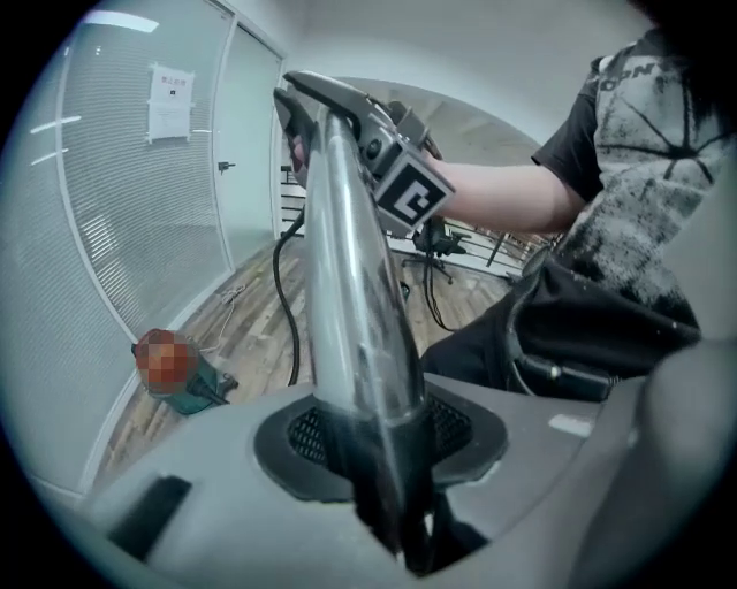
Input: How much distance separates the camera from pixel (491, 154) (m)?
Output: 4.22
Input: Depth ordering question: pixel (480, 278) in front of pixel (237, 155) relative to the camera? (yes/no)
Output: no
Input: What is the distance between pixel (264, 330) and pixel (480, 278), measured point to point (m)?
Output: 2.81
Input: how far apart pixel (491, 154) and pixel (237, 155)
Answer in m.
Output: 6.85
Input: What is the depth value of pixel (462, 312) (m)?
Output: 1.68
Input: Guess how far pixel (264, 330) is from the lens. Answer in m.
Output: 1.09
Input: Compute the depth difference, pixel (226, 267) minus pixel (222, 193). Answer in m.
Output: 0.26
